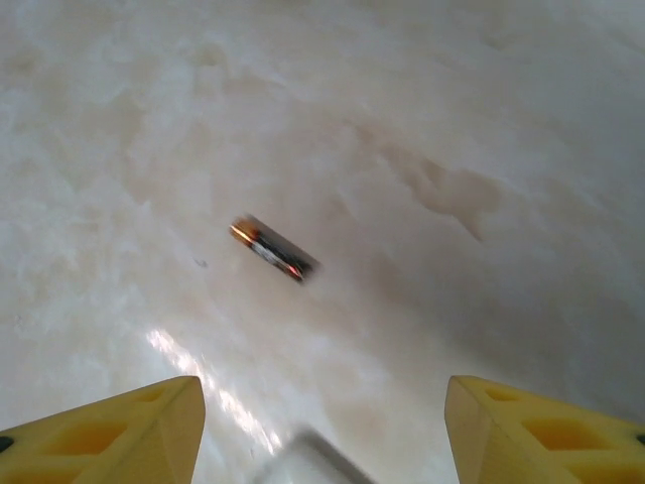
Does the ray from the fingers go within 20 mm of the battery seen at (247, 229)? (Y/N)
N

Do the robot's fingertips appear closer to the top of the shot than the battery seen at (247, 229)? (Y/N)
N.

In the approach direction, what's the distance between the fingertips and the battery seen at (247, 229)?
Estimated 106 mm.

